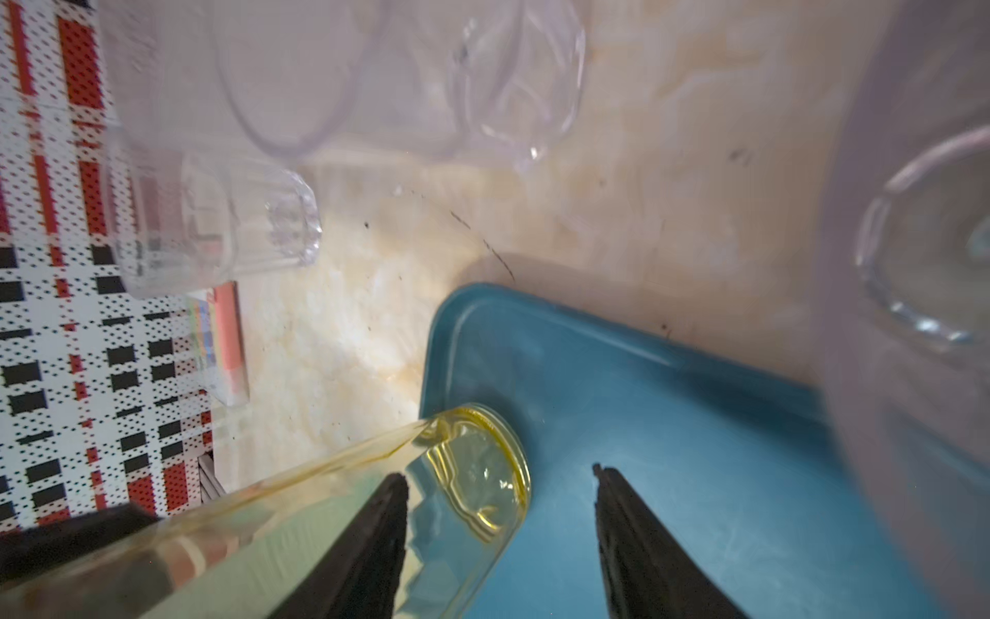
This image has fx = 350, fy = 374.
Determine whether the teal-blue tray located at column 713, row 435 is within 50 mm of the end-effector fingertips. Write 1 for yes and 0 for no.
0
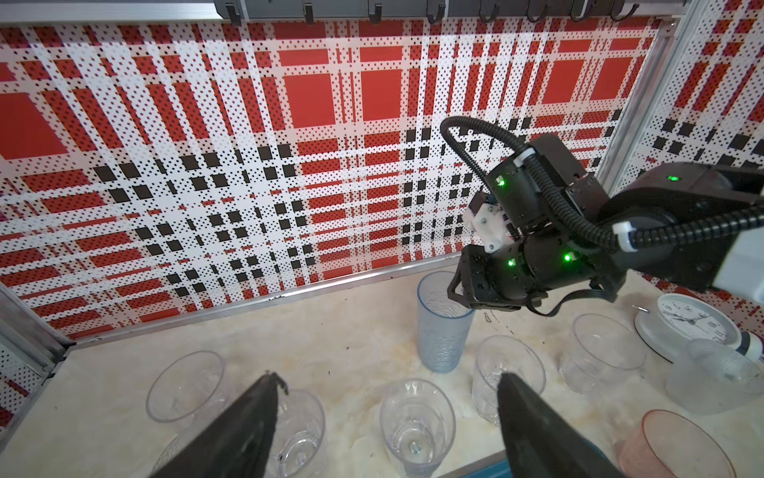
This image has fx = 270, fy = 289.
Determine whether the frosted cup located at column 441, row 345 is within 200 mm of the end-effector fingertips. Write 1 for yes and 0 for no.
0
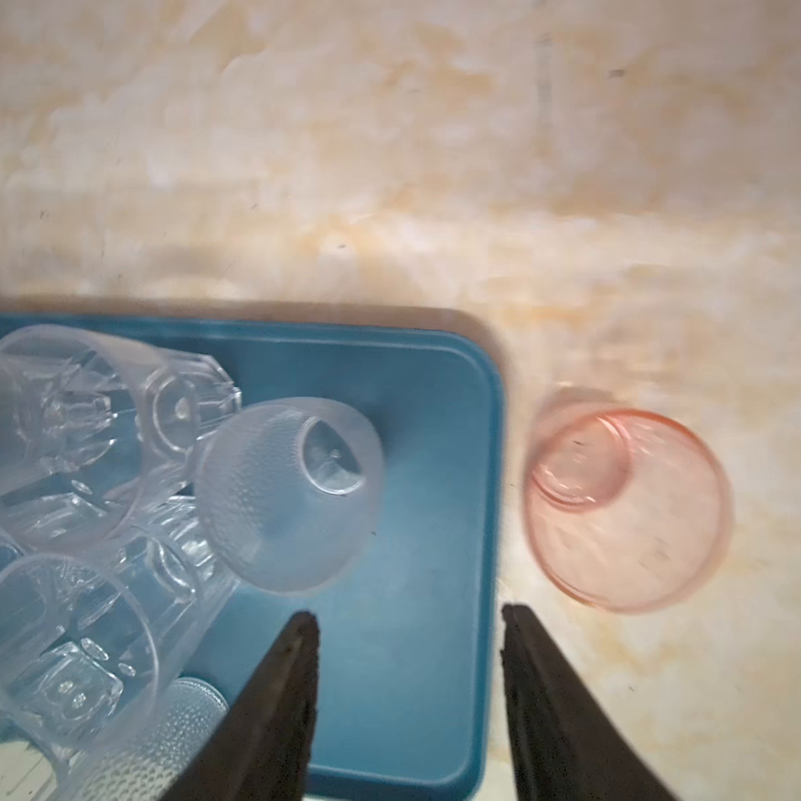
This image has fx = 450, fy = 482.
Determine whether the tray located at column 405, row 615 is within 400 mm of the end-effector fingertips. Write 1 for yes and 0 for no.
1
